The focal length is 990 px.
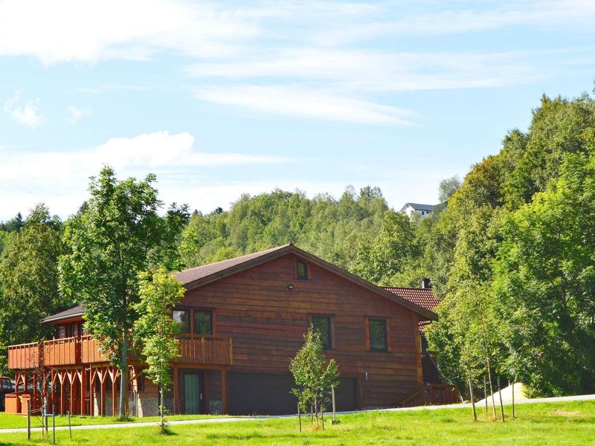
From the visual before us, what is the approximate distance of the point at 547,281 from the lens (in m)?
41.8

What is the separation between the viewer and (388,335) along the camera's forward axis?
46.9 meters

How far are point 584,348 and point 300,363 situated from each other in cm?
1469

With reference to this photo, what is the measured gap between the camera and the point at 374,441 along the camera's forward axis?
2625 cm

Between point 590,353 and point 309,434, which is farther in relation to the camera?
point 590,353

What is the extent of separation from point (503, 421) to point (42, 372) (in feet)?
71.5

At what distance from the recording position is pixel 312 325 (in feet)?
136

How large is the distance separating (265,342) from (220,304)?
275cm

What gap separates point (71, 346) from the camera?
45750mm

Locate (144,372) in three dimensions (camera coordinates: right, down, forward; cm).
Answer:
(-564, 550, 3653)

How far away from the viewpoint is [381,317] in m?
46.9

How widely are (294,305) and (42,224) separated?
25.3 metres

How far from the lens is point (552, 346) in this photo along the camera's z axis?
41500 millimetres

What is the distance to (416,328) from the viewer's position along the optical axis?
47.6 m

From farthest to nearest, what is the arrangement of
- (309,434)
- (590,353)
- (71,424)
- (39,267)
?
(39,267) → (590,353) → (71,424) → (309,434)

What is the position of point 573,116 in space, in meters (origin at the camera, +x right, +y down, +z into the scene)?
(20.17, -7.79, 72.25)

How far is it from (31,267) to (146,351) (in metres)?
30.7

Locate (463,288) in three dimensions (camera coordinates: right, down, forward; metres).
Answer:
(9.23, 3.66, 54.97)

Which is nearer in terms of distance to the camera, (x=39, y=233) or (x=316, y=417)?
(x=316, y=417)

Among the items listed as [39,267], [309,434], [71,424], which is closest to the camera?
[309,434]

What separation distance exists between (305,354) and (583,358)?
562 inches

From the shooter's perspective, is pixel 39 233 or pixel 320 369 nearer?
pixel 320 369

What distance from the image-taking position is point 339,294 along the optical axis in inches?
1821
